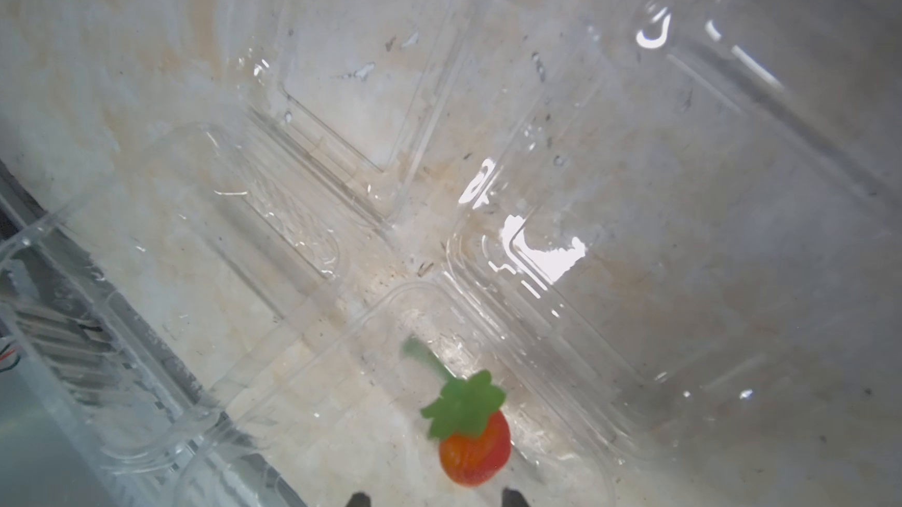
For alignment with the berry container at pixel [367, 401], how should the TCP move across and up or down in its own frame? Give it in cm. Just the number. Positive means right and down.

-3.4, 2.8

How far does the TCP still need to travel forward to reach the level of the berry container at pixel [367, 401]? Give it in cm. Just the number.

6.2

